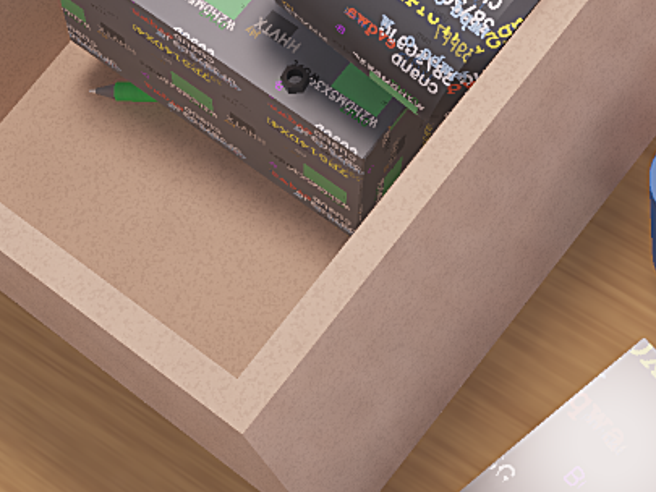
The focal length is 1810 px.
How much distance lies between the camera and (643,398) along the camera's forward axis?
716 millimetres

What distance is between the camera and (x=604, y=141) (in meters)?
0.72

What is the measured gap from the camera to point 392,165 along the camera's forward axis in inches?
28.94

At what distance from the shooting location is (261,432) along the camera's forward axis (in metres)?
0.59

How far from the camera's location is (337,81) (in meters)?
0.69

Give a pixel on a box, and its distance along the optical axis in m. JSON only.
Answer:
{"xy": [222, 39], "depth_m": 0.699}

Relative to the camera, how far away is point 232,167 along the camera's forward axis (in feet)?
2.62

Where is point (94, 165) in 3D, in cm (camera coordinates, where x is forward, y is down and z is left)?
(81.0, -3.6, 10.5)

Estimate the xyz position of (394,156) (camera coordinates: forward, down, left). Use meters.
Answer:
(0.726, -0.036, -0.026)

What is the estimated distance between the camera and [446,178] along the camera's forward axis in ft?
1.95

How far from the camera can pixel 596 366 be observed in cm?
73.8
